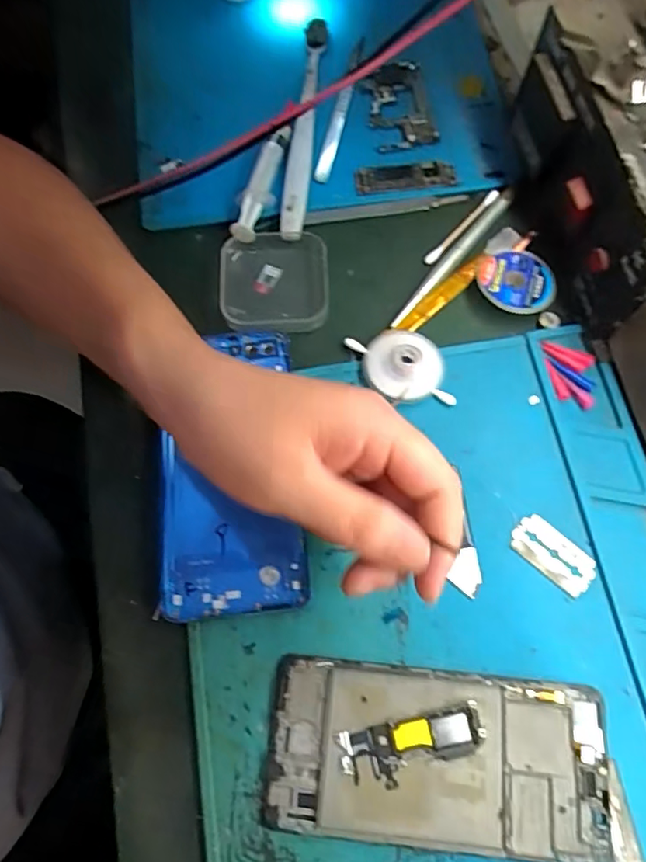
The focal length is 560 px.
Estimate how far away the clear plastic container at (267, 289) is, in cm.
33.1
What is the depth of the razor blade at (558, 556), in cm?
28.3
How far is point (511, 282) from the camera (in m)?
0.32
